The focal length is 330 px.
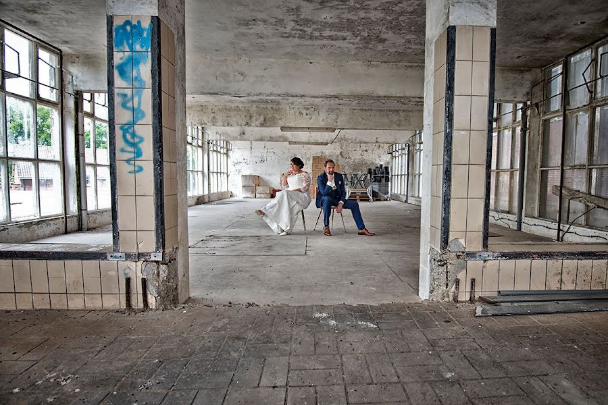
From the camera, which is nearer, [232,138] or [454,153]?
[454,153]

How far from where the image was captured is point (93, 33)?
4934 mm

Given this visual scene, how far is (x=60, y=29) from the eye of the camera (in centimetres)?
481

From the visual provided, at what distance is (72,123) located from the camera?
238 inches

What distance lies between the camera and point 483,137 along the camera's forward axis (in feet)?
7.95

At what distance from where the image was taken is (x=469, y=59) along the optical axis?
238cm

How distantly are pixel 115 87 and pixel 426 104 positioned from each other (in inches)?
92.4

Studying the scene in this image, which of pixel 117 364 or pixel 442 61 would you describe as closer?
pixel 117 364

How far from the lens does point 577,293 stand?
2518 millimetres

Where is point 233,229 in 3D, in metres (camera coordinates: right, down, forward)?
(-1.36, 0.53, 6.33)

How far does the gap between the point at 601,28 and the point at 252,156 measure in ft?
48.9

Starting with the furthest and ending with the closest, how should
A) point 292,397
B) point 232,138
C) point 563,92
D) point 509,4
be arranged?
point 232,138 → point 563,92 → point 509,4 → point 292,397

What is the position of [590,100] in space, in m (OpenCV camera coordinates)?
(4.38, -1.56, 5.03)

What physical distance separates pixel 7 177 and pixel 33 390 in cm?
464

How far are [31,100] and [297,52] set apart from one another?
4344 millimetres

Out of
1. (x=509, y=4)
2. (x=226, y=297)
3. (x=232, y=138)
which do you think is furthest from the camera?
(x=232, y=138)

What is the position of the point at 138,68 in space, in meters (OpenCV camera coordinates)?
(-1.13, -0.92, 2.24)

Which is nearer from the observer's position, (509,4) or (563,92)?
(509,4)

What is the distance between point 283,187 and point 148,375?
15.2 ft

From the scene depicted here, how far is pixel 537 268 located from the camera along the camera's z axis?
2551 mm

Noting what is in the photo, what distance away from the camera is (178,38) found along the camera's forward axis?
2.55 meters

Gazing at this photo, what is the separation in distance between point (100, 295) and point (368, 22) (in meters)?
4.17

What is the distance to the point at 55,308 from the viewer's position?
2.43 m
